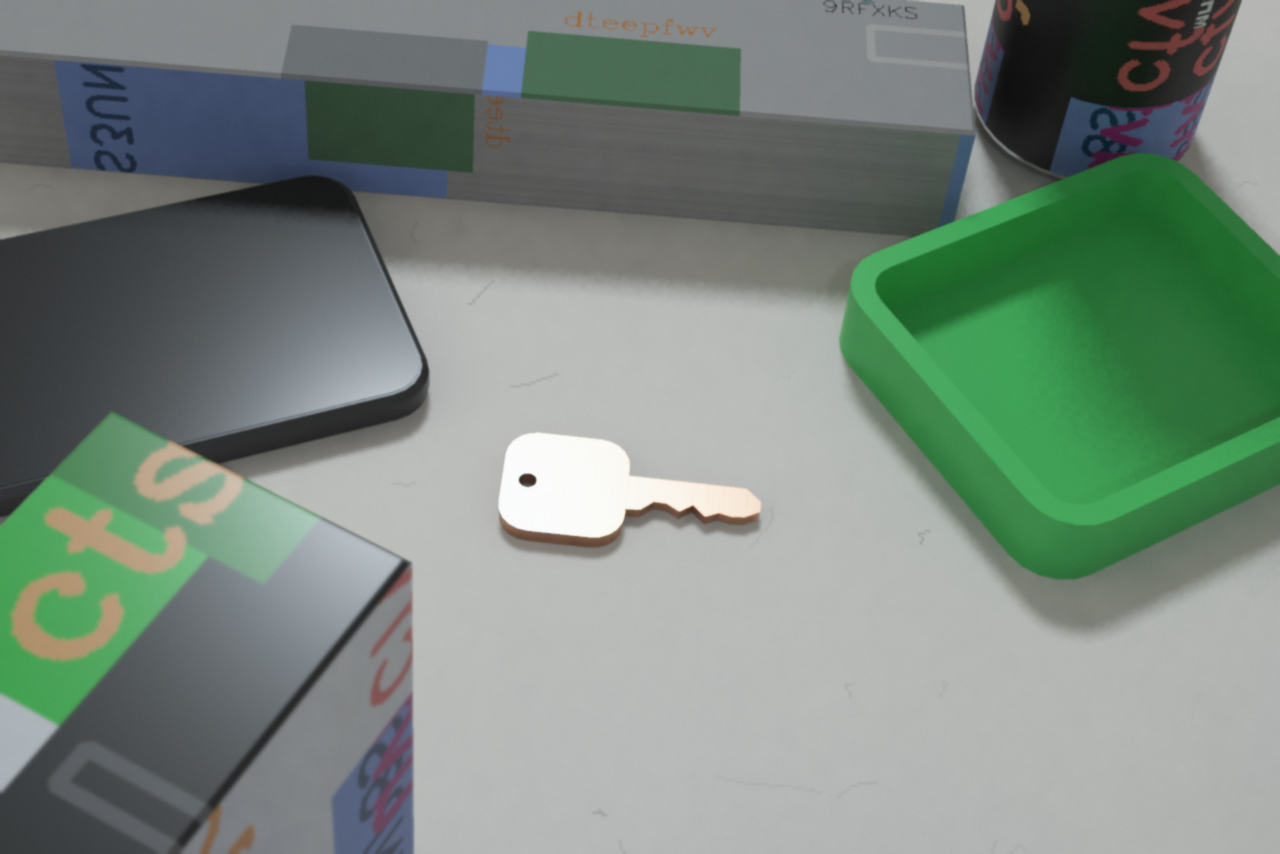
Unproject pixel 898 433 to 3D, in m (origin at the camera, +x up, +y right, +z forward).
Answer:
(-0.001, 0.054, 0.467)

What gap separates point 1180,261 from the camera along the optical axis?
1.648 feet

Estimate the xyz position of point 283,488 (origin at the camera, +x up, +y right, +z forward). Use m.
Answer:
(-0.012, -0.071, 0.445)

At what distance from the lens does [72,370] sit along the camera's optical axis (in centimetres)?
45.0

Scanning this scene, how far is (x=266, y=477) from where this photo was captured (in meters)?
0.447

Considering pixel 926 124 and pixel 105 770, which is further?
pixel 926 124

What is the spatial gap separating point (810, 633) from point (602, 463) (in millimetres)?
55

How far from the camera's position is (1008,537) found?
1.462 ft

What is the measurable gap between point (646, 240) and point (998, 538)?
0.352 feet

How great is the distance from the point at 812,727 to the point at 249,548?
0.205 metres

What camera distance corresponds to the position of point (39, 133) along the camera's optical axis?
19.33 inches

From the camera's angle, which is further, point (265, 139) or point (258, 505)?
point (265, 139)

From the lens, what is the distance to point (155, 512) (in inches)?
9.21

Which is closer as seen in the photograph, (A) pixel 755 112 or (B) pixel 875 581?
(B) pixel 875 581

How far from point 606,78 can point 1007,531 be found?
0.131m

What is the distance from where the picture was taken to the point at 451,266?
19.24 inches

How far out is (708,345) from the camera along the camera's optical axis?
0.479 meters

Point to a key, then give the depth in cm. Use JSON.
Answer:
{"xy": [598, 493], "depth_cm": 44.6}
